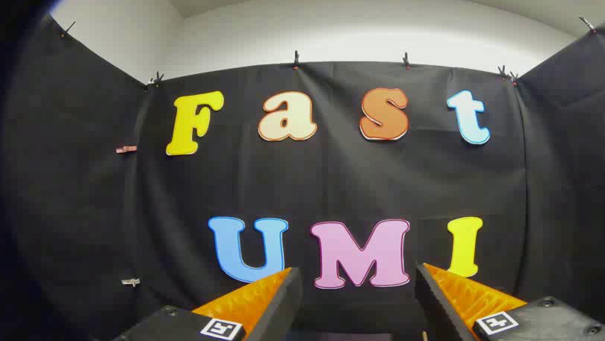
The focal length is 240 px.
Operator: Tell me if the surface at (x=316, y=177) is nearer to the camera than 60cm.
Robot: No.
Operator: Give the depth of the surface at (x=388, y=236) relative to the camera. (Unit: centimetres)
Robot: 74.8cm.
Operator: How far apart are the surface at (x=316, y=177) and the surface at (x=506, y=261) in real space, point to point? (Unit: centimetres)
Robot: 85.3cm.
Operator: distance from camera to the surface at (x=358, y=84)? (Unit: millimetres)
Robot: 867mm.
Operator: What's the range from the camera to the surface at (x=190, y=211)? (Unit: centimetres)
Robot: 91.3cm.
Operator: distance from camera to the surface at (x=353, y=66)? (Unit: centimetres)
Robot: 88.7cm.
